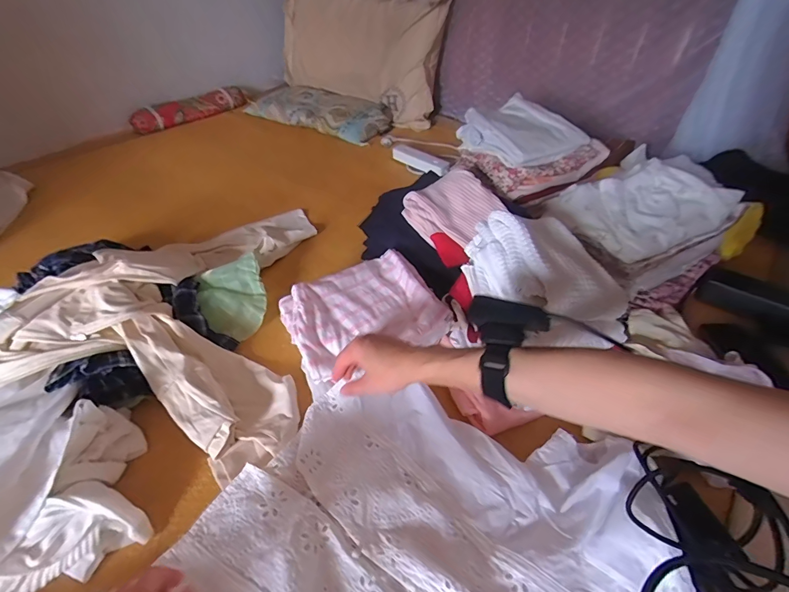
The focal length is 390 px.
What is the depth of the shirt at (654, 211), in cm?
66.0
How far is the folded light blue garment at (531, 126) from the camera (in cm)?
79.4
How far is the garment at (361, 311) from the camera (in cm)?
58.4
